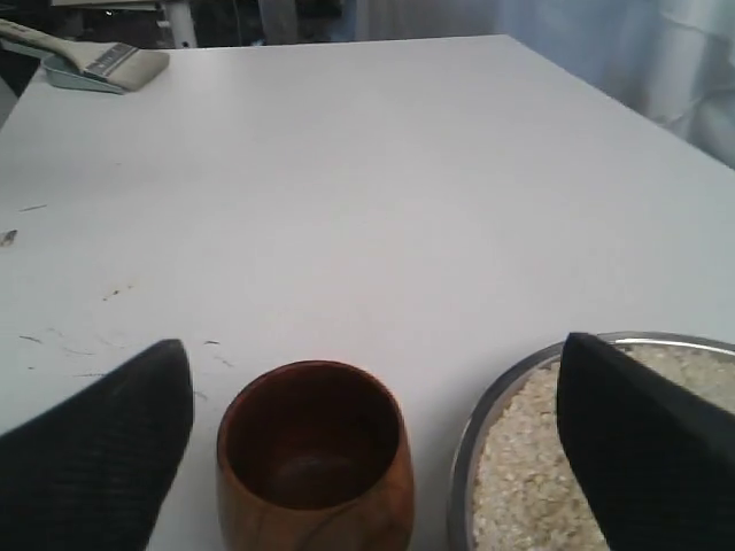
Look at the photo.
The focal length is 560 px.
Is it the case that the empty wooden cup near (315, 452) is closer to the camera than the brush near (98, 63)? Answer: Yep
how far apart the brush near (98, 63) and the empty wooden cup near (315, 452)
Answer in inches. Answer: It's about 25.1 in.
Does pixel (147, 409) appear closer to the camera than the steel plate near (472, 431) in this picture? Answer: Yep
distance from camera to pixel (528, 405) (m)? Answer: Around 0.266 m.
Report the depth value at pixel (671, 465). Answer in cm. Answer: Its depth is about 8.0 cm.
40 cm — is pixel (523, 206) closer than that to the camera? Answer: Nope
